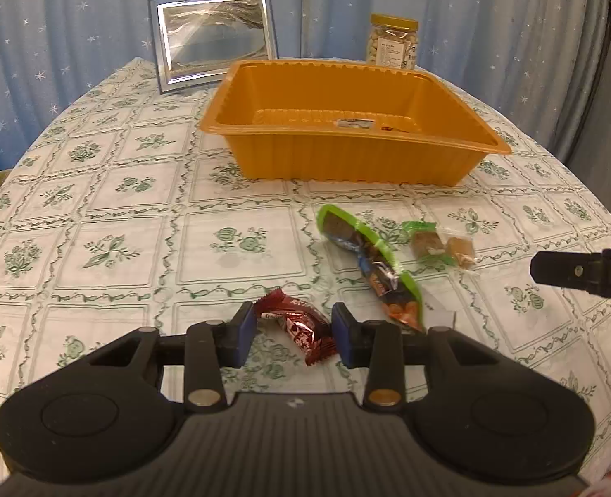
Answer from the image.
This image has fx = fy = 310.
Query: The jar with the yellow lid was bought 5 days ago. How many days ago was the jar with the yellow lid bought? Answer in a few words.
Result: 5 days ago
Query: Estimate the distance that separates the worktop at pixel [117, 221] and the spot at pixel [251, 463]. [inches]
Result: 9.3 in.
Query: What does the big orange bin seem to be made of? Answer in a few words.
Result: plastic
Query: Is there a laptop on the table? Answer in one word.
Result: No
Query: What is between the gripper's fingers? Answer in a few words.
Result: a small red wrapped item
